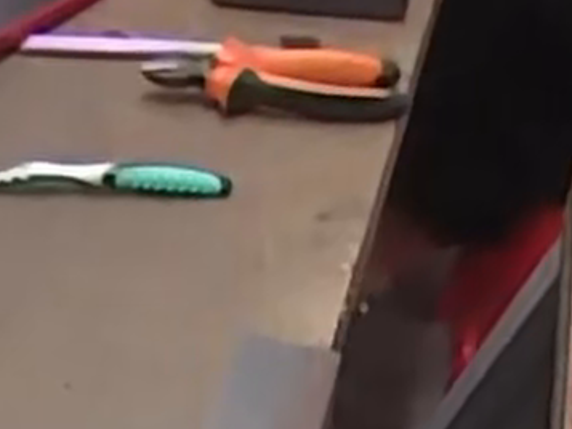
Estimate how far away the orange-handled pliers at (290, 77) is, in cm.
75.5
